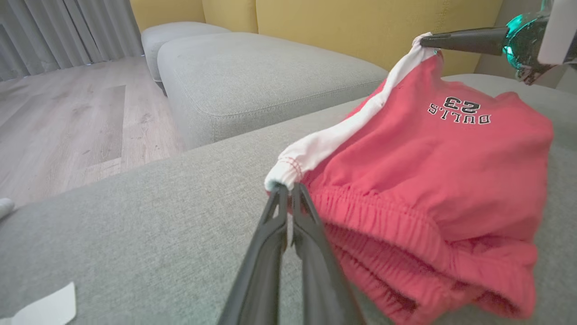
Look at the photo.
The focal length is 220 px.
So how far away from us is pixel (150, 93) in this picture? 153.8 centimetres
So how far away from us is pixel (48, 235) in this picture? 16.0 centimetres
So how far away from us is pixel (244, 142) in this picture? 25.9 centimetres
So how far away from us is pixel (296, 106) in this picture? 47.5 centimetres
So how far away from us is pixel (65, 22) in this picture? 222.2 centimetres
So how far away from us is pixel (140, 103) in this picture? 140.5 centimetres
